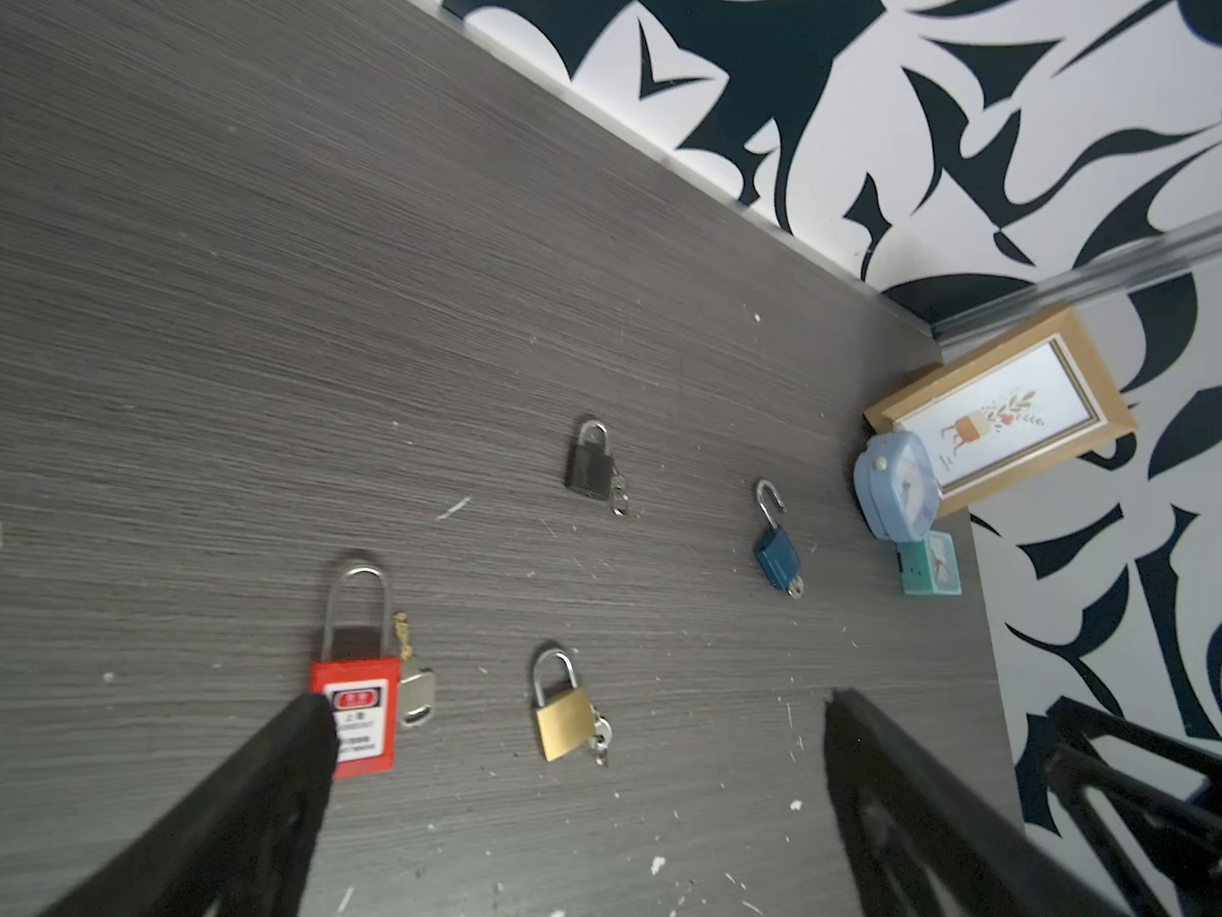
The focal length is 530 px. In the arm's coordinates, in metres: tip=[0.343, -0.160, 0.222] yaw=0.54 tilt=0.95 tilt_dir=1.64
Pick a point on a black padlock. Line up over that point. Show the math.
Black padlock: at (592, 478)
Where the gripper would land: (350, 668)
Error right in the image: about 0.145 m
Error up in the image: about 0.107 m
Image right, in the arm's axes = (cos(yaw), sin(yaw)) = (cos(0.54), sin(0.54)) = (0.858, 0.514)
Image up, in the arm's axes = (-sin(yaw), cos(yaw)) = (-0.514, 0.858)
Move = error right * image right + error up * image up = 0.145 * (0.858, 0.514) + 0.107 * (-0.514, 0.858) = (0.069, 0.166) m
Goal = tip + move = (0.343, -0.160) + (0.069, 0.166) = (0.412, 0.006) m
Distance to move = sqrt(0.069^2 + 0.166^2) = 0.180 m
Lined up to begin with (within 0.02 m)? 0.180 >= 0.02, so no
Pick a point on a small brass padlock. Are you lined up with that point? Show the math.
Small brass padlock: at (567, 716)
Where the gripper would land: (350, 668)
Error right in the image: about 0.126 m
Error up in the image: about -0.029 m
Image right, in the arm's axes = (cos(yaw), sin(yaw)) = (cos(0.54), sin(0.54)) = (0.858, 0.514)
Image up, in the arm's axes = (-sin(yaw), cos(yaw)) = (-0.514, 0.858)
Move = error right * image right + error up * image up = 0.126 * (0.858, 0.514) + (-0.029) * (-0.514, 0.858) = (0.123, 0.040) m
Goal = tip + move = (0.343, -0.160) + (0.123, 0.040) = (0.466, -0.120) m
Distance to move = sqrt(0.123^2 + 0.040^2) = 0.129 m
Lined up (within 0.02 m)? 0.129 >= 0.02, so no
